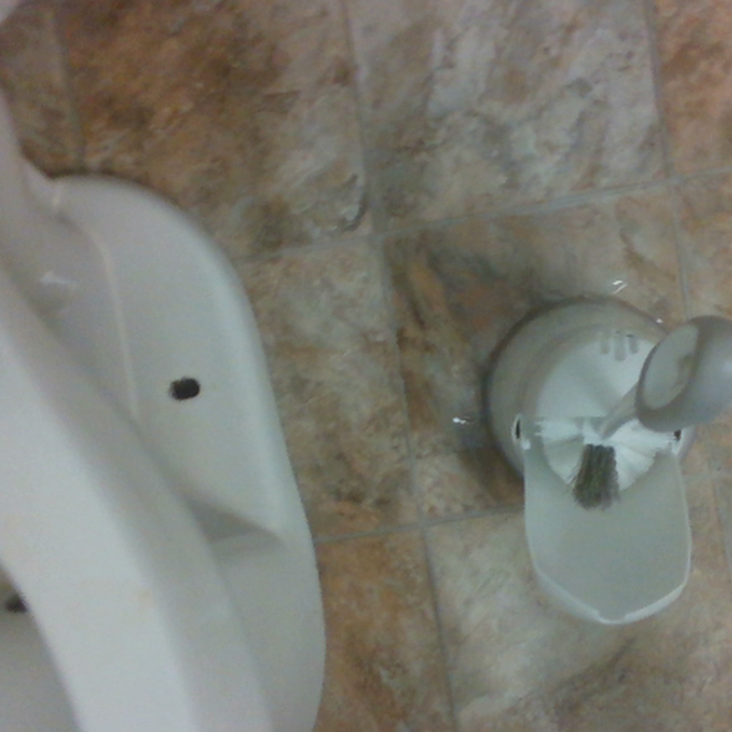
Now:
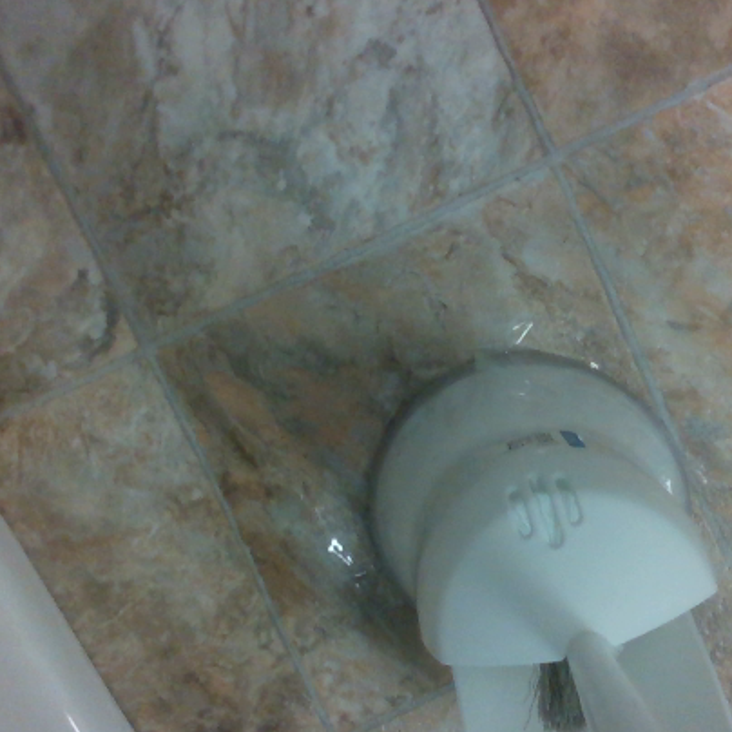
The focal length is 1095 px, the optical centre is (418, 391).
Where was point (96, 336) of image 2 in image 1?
[350, 218]
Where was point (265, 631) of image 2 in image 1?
[398, 438]
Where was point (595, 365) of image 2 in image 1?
[660, 320]
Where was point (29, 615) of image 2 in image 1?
[259, 379]
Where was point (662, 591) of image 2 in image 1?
hidden
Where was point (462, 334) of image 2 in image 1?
[580, 278]
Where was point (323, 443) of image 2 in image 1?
[471, 324]
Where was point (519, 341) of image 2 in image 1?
[615, 292]
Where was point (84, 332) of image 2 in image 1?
[343, 214]
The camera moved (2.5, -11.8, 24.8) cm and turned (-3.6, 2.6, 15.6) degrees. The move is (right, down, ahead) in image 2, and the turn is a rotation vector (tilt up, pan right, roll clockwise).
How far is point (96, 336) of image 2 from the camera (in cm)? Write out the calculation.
Match in image 1: (350, 218)
Lens distortion: small
Without the rotation = (350, 218) rotated by (3.6, -2.6, -15.6) degrees = (245, 179)
Disparity in y = 179 - 336 = -157 px
Pixels from centre = 179 - 391 = -212 px
Depth = (focal length * move down - pixels from centre * move ahead) / disparity = (1095 * (-11.8) - (-212) * 24.8) / (-157) = (-12921 - (-5257.6)) / (-157) = -7663.4 / (-157) = 48.8 cm
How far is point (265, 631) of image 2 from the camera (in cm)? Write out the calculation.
Match in image 1: (398, 438)
Lens distortion: small
Without the rotation = (398, 438) rotated by (3.6, -2.6, -15.6) degrees = (353, 380)
Disparity in y = 380 - 631 = -251 px
Pixels from centre = 380 - 391 = -11 px
Depth = (focal length * move down - pixels from centre * move ahead) / disparity = (1095 * (-11.8) - (-11) * 24.8) / (-251) = (-12921 - (-272.8)) / (-251) = -12648.2 / (-251) = 50.4 cm
